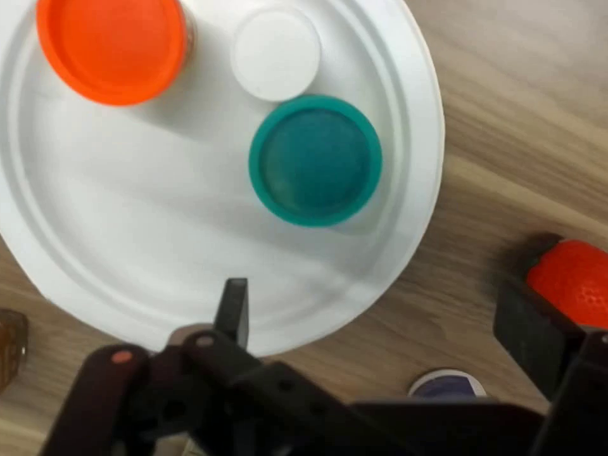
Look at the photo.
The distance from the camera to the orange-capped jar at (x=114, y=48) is 16.2 cm.
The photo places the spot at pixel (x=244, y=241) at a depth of 24.6 cm.
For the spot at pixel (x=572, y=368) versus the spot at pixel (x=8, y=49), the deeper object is the spot at pixel (x=8, y=49).
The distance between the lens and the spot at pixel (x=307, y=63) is 16.3 cm.
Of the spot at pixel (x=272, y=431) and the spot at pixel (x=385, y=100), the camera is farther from the spot at pixel (x=385, y=100).
